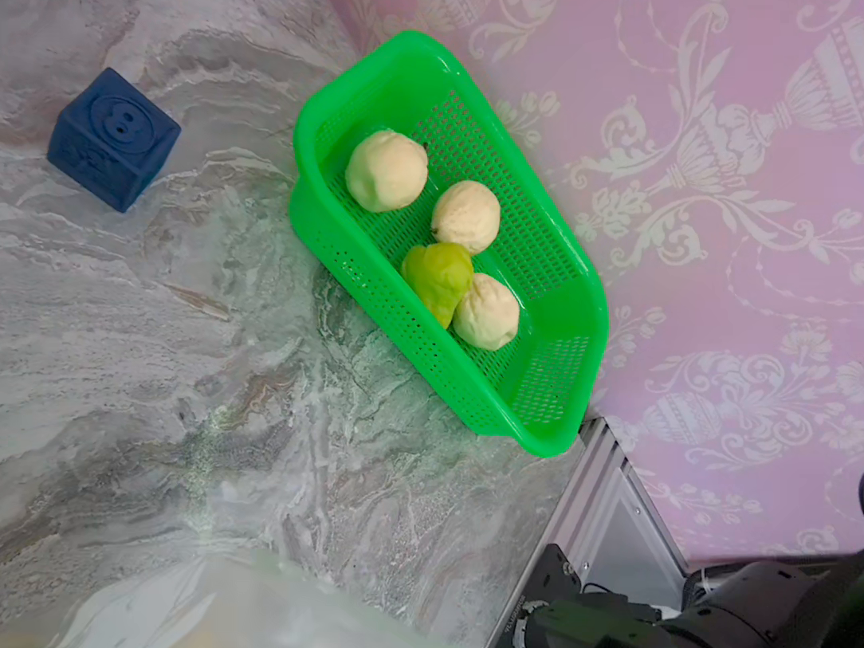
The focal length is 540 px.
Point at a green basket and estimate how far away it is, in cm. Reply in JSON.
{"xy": [427, 102], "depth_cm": 57.5}
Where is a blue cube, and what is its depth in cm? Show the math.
Location: (113, 135)
Edge pixels: (78, 182), (144, 96)
Span in pixels = sqrt((144 - 78)^2 + (182 - 96)^2) = 108 px
True span: about 7.2 cm
Distance = focal length * true span / span in pixels = 540 * 7.2 / 108 = 36.0 cm
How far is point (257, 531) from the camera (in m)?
0.412
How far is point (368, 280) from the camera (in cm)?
46.5
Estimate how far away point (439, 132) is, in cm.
59.4
